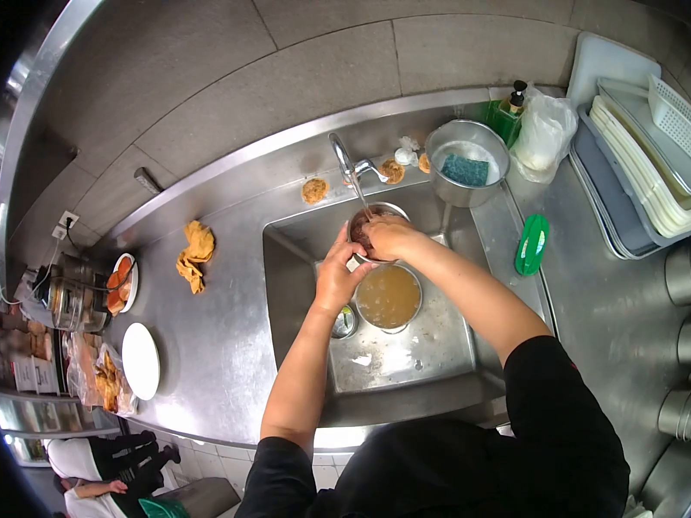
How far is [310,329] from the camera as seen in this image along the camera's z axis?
16.69 inches

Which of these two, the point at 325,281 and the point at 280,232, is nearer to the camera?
the point at 325,281

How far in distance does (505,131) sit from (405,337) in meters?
0.694

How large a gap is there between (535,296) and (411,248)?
1.021 ft

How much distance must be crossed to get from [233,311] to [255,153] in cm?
39.0

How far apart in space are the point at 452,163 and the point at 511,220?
188 millimetres

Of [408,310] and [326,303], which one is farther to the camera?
[408,310]

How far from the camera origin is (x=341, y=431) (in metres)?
1.209

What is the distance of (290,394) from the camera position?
353 millimetres

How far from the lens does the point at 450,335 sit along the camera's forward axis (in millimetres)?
808

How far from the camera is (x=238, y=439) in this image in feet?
1.750

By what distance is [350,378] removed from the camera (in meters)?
0.858

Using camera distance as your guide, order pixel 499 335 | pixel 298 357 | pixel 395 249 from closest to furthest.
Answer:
pixel 499 335 → pixel 298 357 → pixel 395 249

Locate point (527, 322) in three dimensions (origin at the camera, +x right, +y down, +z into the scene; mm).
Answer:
(242, 85, 288)

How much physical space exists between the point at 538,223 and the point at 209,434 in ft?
3.160

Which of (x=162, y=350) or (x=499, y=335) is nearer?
(x=499, y=335)

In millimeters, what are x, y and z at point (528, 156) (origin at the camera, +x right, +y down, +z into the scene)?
(406, -237, 461)

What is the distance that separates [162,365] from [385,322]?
0.741m

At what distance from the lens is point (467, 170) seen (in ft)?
1.658

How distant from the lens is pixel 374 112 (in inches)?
19.66

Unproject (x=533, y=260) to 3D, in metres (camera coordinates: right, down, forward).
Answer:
(0.367, 0.002, 0.426)

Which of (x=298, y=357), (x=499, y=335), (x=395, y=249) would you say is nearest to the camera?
(x=499, y=335)

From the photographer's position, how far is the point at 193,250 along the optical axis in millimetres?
677
